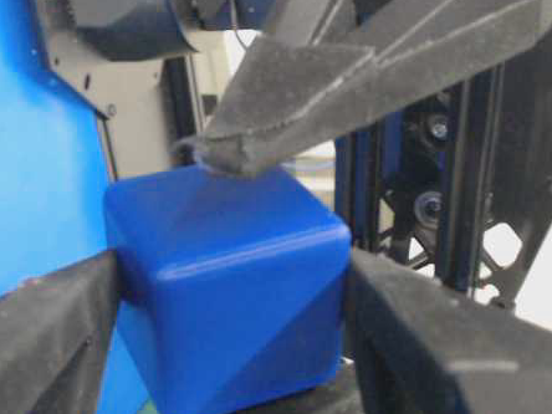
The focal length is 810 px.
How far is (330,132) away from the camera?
0.462 feet

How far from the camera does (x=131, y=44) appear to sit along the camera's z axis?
1.796ft

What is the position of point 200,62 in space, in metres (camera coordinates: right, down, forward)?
(-0.087, -0.166, 0.936)

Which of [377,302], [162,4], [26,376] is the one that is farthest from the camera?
[162,4]

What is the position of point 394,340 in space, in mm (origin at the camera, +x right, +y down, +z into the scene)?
(17, 19, 119)

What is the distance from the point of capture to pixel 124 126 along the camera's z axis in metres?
0.639

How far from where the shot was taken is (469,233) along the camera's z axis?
0.212m

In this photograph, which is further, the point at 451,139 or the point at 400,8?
the point at 451,139

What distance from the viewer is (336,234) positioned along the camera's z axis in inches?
5.40

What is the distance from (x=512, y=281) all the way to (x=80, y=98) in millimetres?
402

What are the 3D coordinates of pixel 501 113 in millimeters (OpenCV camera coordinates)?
(57, -23, 208)

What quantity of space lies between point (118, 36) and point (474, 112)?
0.384 m

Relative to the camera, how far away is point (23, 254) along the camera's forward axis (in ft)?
1.716

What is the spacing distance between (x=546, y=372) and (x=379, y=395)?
4.4 cm

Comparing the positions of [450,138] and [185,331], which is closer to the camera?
[185,331]

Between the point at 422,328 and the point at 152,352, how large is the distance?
0.052 meters

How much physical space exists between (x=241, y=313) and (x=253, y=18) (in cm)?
42.7

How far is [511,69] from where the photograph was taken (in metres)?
0.203

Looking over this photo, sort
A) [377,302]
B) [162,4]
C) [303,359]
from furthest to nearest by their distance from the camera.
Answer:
[162,4]
[303,359]
[377,302]

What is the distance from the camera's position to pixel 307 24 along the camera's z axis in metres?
0.162

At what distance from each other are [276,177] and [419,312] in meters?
0.048

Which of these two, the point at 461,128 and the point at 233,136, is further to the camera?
the point at 461,128

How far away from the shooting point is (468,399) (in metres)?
0.090
